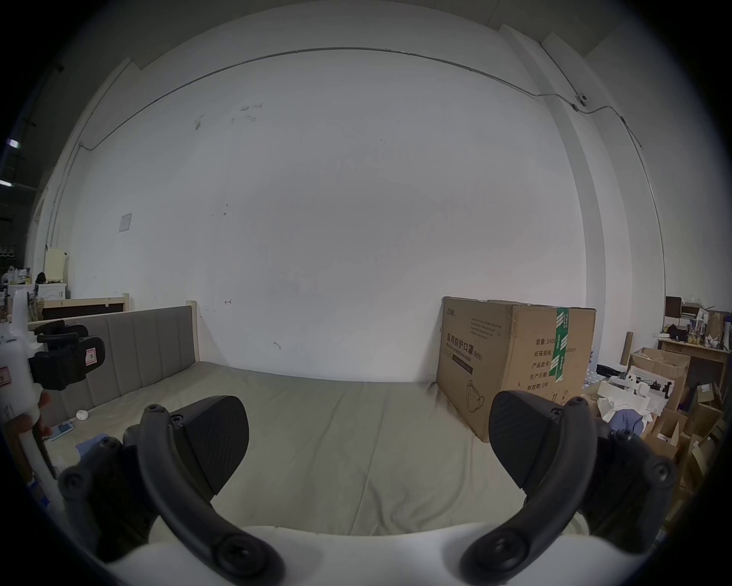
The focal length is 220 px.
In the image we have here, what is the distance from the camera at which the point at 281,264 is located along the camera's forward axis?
3.774 feet

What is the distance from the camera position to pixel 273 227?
3.755 feet

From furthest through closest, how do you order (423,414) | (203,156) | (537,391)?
1. (203,156)
2. (423,414)
3. (537,391)

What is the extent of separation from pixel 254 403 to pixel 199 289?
2.780ft

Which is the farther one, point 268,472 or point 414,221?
point 414,221

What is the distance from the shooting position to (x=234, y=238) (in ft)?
3.73

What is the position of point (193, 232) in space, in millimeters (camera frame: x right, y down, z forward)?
(-1152, -411, 1123)

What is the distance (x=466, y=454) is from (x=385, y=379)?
685 millimetres

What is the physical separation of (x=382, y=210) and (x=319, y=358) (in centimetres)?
90.6

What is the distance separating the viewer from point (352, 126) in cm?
114.6

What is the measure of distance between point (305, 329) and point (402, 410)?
0.66 meters

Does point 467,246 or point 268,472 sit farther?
point 467,246

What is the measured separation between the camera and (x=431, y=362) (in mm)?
1186

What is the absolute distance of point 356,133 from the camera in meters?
1.15

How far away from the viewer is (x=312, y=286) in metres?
1.16

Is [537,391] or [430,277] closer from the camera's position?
[537,391]

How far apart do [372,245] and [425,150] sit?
728mm

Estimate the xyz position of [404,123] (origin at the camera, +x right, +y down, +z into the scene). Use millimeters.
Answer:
(262, -1136, 1149)

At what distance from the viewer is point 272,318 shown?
115.3cm

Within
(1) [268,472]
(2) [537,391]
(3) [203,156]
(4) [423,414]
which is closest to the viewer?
(1) [268,472]

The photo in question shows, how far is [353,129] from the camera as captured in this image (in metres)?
1.15

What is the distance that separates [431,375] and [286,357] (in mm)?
845

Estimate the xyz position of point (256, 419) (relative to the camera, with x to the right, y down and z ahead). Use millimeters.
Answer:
(-412, 474, 664)
